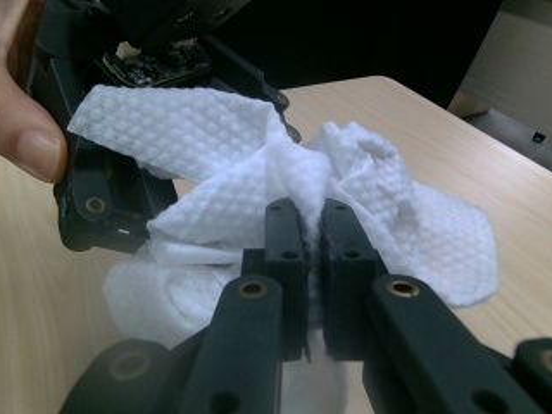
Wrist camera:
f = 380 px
point x=292, y=200 distance to camera - 9.5 cm.
straight-line distance point x=121, y=144 to the wipe near x=288, y=188 - 4.4 cm.
3D dist point x=433, y=261 to point x=387, y=370 - 4.0 cm.
viewer distance to point x=433, y=261 - 9.6 cm.
